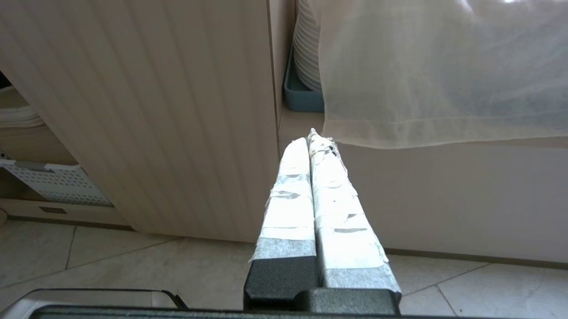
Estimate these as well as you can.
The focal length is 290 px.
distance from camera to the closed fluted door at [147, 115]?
44.0 cm
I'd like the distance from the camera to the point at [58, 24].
34.4 cm
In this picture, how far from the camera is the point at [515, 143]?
41.6 cm
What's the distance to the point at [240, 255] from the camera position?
73.9 cm
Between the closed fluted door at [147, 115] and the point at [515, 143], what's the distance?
55.8 cm
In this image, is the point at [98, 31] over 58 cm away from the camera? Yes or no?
No
